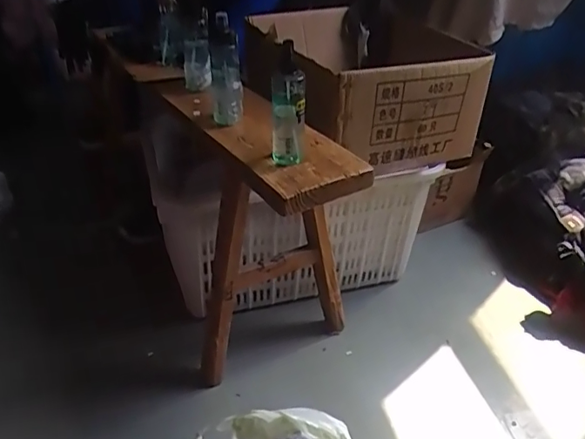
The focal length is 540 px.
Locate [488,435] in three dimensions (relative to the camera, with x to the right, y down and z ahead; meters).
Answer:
(0.381, 0.418, 1.041)

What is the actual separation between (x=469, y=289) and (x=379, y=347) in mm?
342

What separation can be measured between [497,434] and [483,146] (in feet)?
2.58

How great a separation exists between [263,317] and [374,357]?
286 mm

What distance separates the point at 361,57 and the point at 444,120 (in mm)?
388

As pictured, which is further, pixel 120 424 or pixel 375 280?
pixel 375 280

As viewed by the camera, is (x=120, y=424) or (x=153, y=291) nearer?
(x=120, y=424)

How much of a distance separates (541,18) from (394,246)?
775mm

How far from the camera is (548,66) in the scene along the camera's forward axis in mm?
1594

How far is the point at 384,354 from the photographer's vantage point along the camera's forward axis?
1.18 m

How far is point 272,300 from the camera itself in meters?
1.29

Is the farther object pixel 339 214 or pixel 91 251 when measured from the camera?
pixel 91 251

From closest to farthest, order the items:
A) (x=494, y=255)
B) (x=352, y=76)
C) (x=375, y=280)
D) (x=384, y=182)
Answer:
(x=352, y=76) < (x=384, y=182) < (x=375, y=280) < (x=494, y=255)

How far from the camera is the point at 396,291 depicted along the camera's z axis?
1.33 meters

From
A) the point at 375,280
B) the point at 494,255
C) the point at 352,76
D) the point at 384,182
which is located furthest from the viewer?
the point at 494,255

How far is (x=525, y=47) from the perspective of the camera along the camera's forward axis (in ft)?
5.03

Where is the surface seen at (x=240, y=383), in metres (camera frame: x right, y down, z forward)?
(-0.108, 0.342, 1.119)

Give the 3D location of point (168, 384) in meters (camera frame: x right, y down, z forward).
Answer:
(-0.260, 0.346, 1.125)

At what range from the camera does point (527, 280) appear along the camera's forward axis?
1457 mm

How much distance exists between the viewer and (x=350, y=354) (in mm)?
1190

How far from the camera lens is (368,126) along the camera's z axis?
3.492 ft

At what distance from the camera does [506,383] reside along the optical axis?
1.15 m

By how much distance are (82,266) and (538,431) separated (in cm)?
116.4
